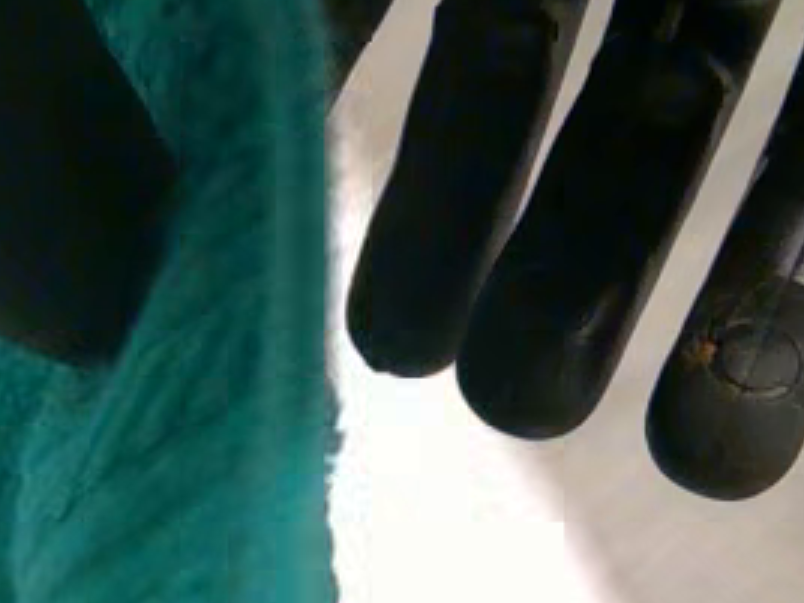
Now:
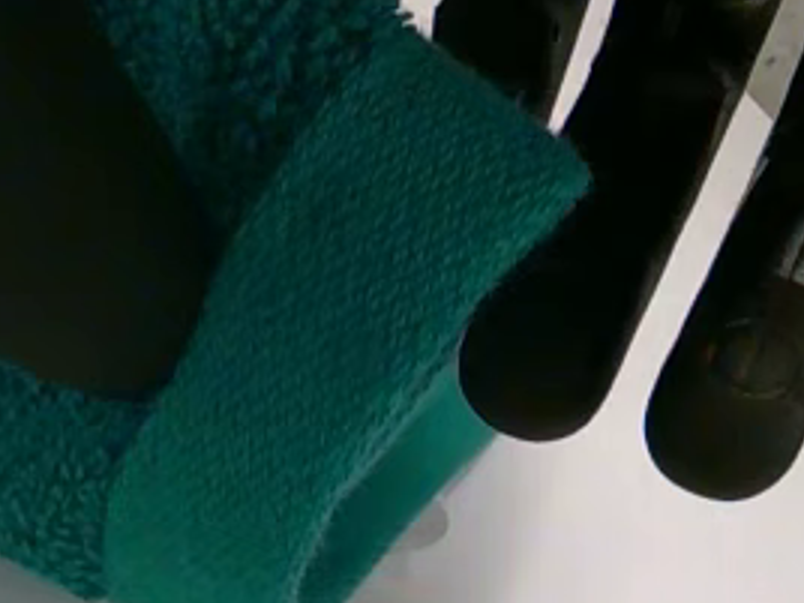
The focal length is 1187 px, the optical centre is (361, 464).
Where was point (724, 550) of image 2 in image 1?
out of view
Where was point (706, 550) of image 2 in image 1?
out of view
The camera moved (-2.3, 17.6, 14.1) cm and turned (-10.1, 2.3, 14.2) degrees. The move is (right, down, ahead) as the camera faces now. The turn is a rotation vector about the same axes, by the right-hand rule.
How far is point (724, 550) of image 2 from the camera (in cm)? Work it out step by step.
In image 1: out of view, so can't triangulate
Estimated depth ≈ 28.3 cm
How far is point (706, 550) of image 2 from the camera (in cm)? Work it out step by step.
In image 1: out of view, so can't triangulate
Estimated depth ≈ 27.7 cm
